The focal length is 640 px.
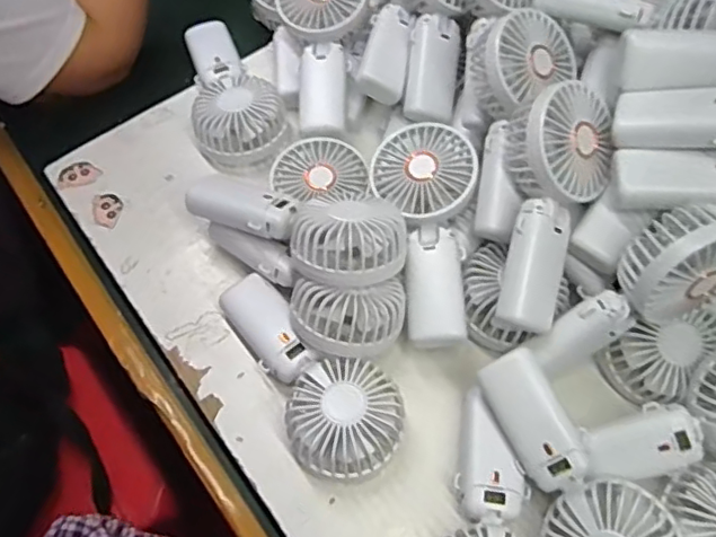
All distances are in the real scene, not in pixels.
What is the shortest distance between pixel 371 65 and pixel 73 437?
559mm

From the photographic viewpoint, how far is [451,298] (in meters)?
0.487

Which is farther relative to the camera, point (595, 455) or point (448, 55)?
point (448, 55)

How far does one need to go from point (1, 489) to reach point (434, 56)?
65.8cm

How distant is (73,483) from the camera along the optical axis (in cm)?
76.0

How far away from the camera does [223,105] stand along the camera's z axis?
23.26 inches

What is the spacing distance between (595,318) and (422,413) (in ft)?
0.485

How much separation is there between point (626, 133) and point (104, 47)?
0.495 metres

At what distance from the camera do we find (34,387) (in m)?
0.756

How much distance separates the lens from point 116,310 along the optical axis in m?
0.565

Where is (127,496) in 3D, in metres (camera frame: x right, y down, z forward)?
(-0.278, 0.276, 0.773)

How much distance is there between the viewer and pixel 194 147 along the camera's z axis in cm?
62.1

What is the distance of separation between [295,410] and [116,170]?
1.035 feet

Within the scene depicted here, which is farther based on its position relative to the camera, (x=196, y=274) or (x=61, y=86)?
(x=61, y=86)

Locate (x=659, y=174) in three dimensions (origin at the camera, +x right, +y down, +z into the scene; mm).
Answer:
(213, -67, 453)

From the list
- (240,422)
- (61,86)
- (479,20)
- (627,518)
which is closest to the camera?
(627,518)

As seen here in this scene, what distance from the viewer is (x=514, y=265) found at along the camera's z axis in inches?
18.08

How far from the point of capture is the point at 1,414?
0.736 m

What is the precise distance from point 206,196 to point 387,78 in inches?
7.78

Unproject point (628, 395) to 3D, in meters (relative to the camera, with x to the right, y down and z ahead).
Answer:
(0.205, 0.096, 0.484)

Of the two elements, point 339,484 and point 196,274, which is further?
point 196,274

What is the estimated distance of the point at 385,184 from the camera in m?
0.531

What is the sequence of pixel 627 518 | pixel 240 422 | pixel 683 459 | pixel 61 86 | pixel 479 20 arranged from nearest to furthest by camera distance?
pixel 627 518 < pixel 683 459 < pixel 240 422 < pixel 479 20 < pixel 61 86
